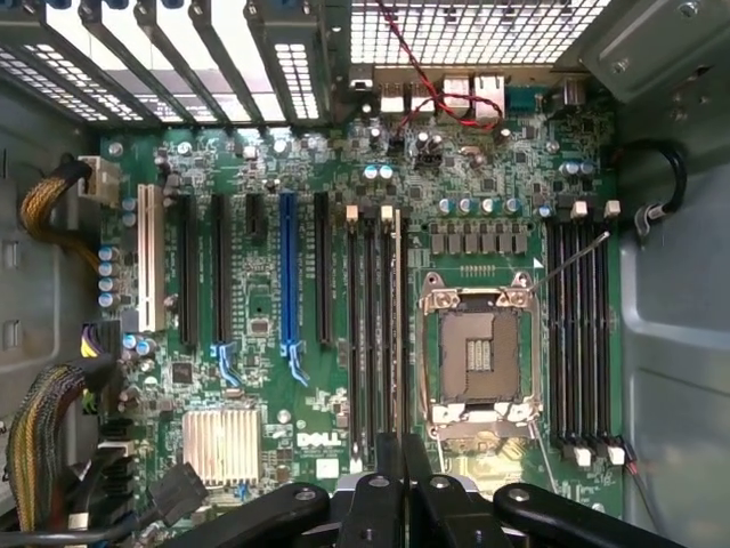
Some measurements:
**Bucketing x into two bins where bin 0 is the left half, which does the heatsink fall in, column 1 or column 0?**
column 0

**Would a gripper starting at the right edge of the image have more or less risk of hitting the CPU socket than one at the left edge?**
more

**Would pushing the ram toward the heatsink send it rightward in this image?**
no

